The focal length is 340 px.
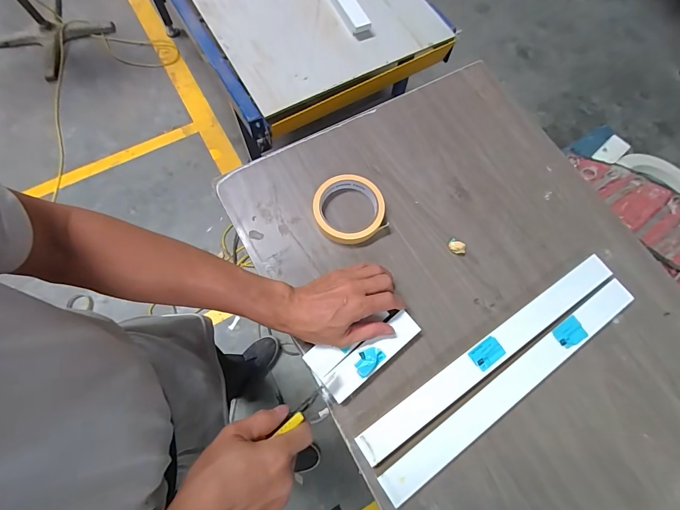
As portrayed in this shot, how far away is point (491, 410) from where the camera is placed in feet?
1.298

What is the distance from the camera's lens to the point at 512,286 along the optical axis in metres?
0.464

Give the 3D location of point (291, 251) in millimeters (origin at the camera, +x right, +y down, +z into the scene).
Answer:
(-67, -5, 466)

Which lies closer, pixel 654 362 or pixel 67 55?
pixel 654 362

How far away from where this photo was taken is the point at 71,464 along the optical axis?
222mm

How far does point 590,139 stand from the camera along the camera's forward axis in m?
0.861

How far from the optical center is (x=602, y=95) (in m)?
1.741

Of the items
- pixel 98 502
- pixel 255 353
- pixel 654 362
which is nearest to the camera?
pixel 98 502

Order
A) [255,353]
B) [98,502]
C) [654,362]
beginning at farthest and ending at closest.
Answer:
1. [255,353]
2. [654,362]
3. [98,502]

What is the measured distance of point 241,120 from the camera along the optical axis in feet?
3.224

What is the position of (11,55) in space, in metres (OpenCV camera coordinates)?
(-1.617, -0.984, 1.680)

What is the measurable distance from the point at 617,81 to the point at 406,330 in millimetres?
2236

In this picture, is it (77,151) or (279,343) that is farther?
(77,151)

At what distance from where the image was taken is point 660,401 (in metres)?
0.420

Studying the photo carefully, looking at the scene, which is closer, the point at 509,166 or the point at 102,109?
the point at 509,166

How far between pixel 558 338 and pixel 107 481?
478 millimetres

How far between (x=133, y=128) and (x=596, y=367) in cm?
193.5

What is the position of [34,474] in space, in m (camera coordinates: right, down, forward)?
(-0.179, 0.128, 0.200)

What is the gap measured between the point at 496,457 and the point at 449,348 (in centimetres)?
12.9

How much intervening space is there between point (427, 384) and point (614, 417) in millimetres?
233

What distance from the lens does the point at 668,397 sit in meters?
0.421

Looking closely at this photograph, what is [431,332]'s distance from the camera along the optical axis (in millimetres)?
441

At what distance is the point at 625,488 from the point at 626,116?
1.950m
